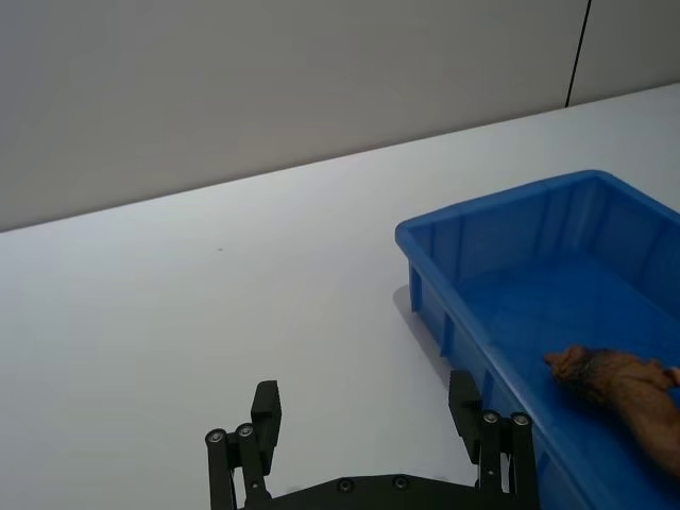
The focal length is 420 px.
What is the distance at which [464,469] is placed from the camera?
0.225 meters

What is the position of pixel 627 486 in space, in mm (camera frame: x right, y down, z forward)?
(140, 116, 203)

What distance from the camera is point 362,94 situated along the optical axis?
1.579 ft

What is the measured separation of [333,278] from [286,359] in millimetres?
82

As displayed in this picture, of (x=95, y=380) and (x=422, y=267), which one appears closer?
(x=422, y=267)

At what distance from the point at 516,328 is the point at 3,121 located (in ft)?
1.562

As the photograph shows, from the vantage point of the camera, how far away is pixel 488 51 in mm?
499

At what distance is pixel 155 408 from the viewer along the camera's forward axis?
25.3 cm

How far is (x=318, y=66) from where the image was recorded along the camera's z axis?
17.66 inches

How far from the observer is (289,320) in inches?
12.13

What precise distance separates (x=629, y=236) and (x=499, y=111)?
1.028 feet

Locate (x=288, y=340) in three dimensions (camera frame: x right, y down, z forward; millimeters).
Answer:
(-37, 65, 295)

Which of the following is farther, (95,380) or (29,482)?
(95,380)

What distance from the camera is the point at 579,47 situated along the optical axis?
533mm

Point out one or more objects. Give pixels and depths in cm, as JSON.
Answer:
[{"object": "box", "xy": [499, 218], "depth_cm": 29.1}, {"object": "brown doll", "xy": [618, 386], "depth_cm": 21.0}]

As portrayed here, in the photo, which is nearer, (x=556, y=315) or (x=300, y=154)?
(x=556, y=315)

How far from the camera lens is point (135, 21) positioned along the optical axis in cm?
37.6

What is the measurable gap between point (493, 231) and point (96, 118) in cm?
38.5
